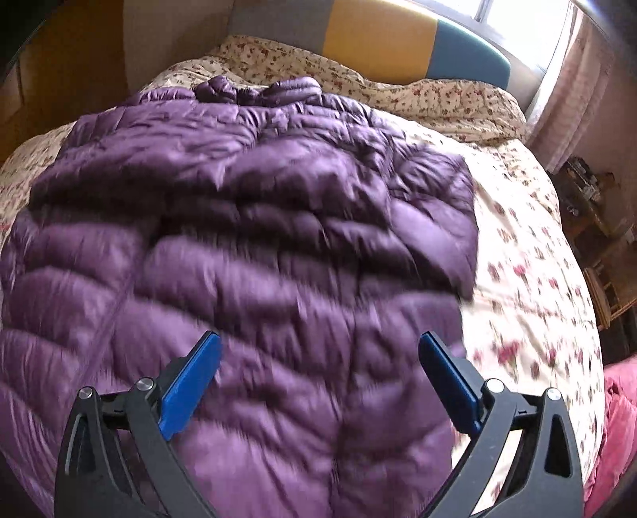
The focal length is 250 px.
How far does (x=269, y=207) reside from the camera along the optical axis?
14.7 cm

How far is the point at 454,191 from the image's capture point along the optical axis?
184mm

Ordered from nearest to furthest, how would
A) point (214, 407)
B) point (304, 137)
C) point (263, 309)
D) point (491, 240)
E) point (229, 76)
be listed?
1. point (214, 407)
2. point (263, 309)
3. point (304, 137)
4. point (491, 240)
5. point (229, 76)

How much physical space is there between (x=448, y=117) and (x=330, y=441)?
99.7cm

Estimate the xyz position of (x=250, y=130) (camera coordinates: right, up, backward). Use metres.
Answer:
(-0.059, 0.114, -0.179)

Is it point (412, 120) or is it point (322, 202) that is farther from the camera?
point (412, 120)

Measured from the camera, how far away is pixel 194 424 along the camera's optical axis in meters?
0.088

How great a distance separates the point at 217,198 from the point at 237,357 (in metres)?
0.096

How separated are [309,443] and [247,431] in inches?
1.17

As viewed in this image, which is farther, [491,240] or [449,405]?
[491,240]

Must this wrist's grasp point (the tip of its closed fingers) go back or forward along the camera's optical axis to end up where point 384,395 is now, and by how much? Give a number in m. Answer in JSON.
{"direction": "back", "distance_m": 0.020}

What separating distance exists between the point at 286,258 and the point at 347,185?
0.061m

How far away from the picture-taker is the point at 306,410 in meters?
0.103

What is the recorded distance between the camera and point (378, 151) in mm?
184

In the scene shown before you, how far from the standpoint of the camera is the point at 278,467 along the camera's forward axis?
8.4 centimetres

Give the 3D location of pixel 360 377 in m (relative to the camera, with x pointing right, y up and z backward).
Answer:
(0.021, -0.057, -0.115)

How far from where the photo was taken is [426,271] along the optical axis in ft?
0.466

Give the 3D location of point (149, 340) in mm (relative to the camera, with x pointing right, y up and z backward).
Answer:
(-85, -37, -97)

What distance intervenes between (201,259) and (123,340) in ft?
0.218

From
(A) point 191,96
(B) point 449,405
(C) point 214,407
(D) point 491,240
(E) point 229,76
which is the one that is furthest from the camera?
(E) point 229,76

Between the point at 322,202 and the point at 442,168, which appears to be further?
the point at 442,168

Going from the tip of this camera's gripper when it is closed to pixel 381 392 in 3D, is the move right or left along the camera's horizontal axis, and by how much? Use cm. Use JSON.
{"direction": "right", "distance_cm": 3.0}

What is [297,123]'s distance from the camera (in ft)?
0.624

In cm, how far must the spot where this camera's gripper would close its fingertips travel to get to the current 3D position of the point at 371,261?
5.2

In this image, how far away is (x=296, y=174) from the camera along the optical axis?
0.479 feet

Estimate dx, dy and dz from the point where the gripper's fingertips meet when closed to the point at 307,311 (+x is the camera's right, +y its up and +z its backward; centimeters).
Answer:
(-0.8, 1.2, -0.3)

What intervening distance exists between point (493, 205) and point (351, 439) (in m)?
0.287
